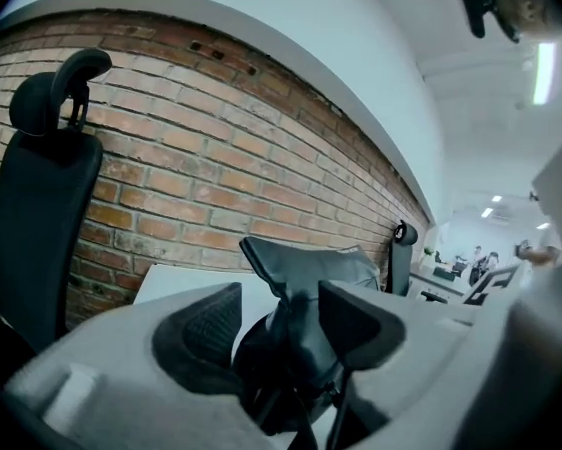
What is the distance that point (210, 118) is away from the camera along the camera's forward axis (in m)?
0.321

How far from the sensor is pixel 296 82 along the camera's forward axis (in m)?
0.397

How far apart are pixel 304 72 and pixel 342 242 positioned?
2.320 ft

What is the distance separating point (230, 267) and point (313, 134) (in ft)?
1.761

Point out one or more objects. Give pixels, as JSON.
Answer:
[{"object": "bag", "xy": [308, 268]}]

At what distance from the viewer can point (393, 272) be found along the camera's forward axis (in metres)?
0.837

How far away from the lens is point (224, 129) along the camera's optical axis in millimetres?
347

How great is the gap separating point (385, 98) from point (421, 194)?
948mm

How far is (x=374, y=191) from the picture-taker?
75.6 centimetres

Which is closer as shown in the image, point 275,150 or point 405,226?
point 275,150

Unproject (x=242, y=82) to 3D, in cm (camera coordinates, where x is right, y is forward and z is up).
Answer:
(-11.6, 32.5, 41.4)

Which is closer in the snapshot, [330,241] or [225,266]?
[225,266]

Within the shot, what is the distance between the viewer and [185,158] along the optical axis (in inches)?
12.64

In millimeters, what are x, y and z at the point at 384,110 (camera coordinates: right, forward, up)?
(437, 452, 473)

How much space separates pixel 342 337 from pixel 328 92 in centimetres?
62.8

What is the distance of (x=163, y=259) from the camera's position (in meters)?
0.350

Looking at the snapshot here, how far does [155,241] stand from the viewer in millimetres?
330

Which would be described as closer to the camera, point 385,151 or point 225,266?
point 225,266
